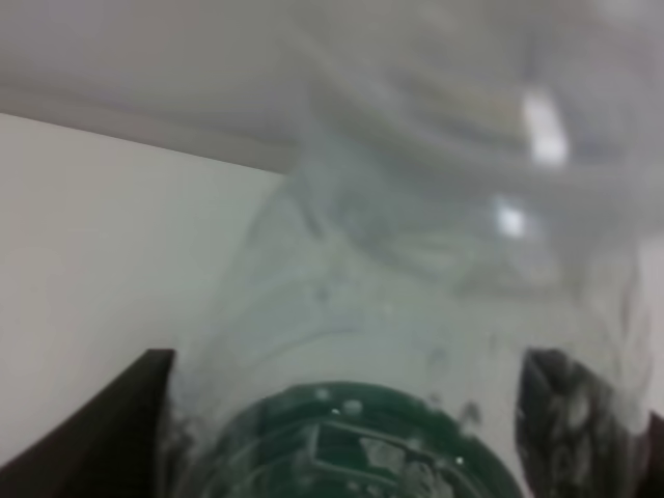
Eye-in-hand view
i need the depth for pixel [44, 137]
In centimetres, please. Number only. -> 30.8
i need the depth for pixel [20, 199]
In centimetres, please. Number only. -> 27.0
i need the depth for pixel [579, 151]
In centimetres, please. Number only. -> 31.4
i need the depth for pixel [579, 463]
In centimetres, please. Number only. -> 9.8
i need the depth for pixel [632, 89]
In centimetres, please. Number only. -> 29.8
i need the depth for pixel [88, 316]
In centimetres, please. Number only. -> 22.1
